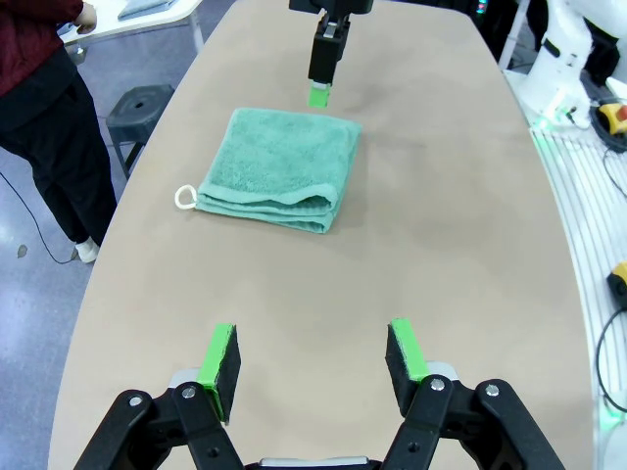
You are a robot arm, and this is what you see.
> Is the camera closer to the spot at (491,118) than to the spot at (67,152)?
Yes
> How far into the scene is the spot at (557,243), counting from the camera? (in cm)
The camera is separated from the spot at (557,243) by 38.2cm.
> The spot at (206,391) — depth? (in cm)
The camera is separated from the spot at (206,391) by 10.1cm.
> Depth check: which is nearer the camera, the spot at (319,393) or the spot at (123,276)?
From the camera's viewpoint, the closer of the spot at (319,393) and the spot at (123,276) is the spot at (319,393).
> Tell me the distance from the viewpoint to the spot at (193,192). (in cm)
The camera is separated from the spot at (193,192) by 42.7cm.
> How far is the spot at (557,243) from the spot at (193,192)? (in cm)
The spot at (557,243) and the spot at (193,192) are 47.2cm apart.
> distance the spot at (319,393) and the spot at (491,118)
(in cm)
distance from the spot at (319,393) to the spot at (491,118) is roughly 47.7cm
